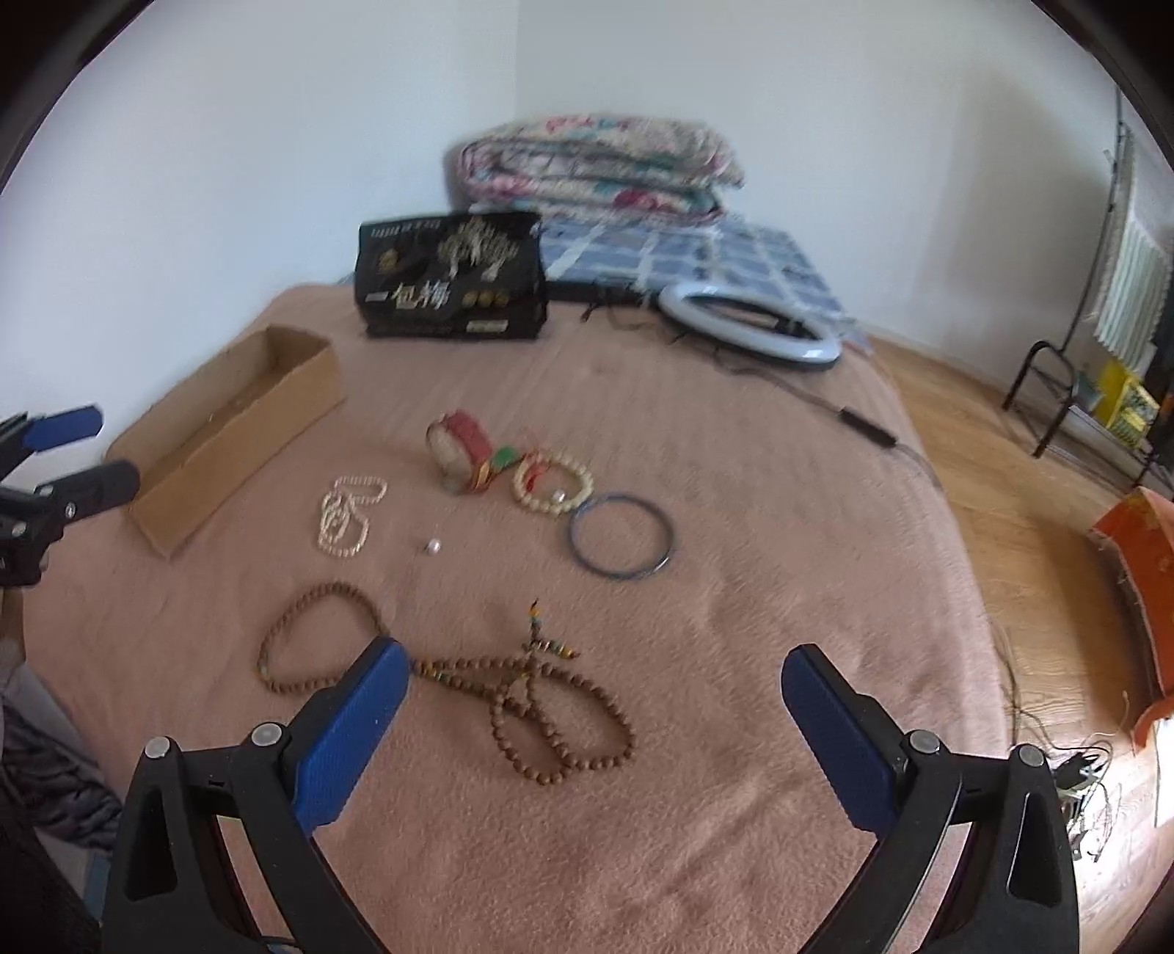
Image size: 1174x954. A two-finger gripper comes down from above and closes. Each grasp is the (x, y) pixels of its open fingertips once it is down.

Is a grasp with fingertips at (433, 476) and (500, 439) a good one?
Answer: Yes

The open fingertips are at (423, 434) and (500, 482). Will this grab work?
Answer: Yes

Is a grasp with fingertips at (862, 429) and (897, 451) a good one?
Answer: No

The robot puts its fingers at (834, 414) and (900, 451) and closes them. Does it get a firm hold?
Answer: Yes

